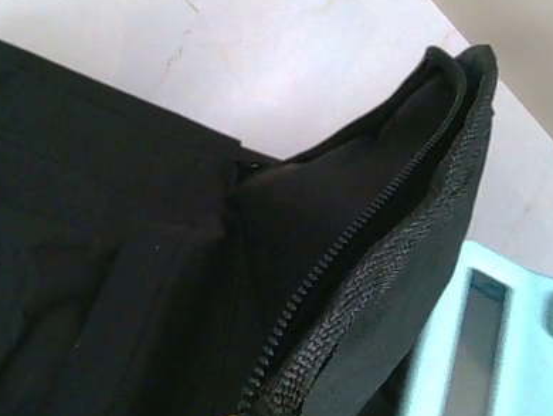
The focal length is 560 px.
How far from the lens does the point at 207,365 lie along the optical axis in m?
0.33

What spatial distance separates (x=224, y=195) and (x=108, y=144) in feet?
0.29

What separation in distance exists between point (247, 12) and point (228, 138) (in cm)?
14.0

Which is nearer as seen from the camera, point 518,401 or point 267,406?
point 267,406

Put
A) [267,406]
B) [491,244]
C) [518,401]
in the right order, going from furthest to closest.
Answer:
1. [491,244]
2. [518,401]
3. [267,406]

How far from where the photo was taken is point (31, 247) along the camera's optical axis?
0.33 m

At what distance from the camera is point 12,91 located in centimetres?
38.5

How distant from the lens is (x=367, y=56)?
0.52 m

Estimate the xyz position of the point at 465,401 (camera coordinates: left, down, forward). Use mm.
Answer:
(-63, 64, 184)

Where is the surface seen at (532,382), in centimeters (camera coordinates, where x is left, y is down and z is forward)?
(-8.8, 6.0, 19.2)

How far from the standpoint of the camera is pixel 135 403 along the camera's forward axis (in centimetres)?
29.3

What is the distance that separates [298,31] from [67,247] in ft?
0.95

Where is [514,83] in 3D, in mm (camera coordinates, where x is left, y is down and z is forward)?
(-258, -135, 624)

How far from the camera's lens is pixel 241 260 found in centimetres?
36.0

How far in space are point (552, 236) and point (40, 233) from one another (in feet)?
1.38

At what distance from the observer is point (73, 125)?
1.273ft

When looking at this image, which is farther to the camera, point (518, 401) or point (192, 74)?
point (192, 74)

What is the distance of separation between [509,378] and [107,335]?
0.703 ft

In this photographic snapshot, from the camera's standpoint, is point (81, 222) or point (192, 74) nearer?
point (81, 222)

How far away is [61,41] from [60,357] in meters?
0.24

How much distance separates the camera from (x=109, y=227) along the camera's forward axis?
35.8 cm

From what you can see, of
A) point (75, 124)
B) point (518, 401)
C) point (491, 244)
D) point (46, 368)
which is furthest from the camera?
point (491, 244)

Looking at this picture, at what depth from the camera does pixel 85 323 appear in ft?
1.04
